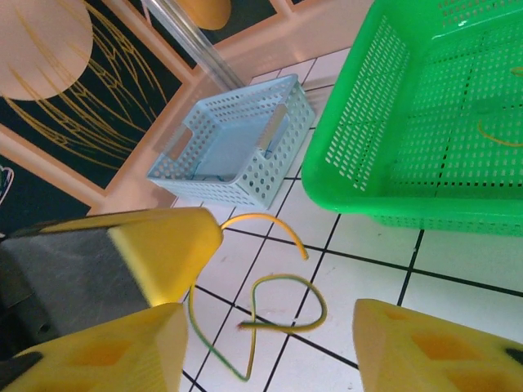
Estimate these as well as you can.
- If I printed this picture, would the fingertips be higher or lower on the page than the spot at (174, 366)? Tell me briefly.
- In the picture, the fingertips appear higher than the spot at (174, 366).
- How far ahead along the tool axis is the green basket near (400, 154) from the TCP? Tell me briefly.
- Looks like 29.8 cm.
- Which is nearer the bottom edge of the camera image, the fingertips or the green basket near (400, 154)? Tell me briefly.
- The fingertips are nearer the bottom of the camera image than the green basket near (400, 154).
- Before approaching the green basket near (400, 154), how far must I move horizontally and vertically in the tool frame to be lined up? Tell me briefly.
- Move 16.3 cm right and 5.1 cm down.
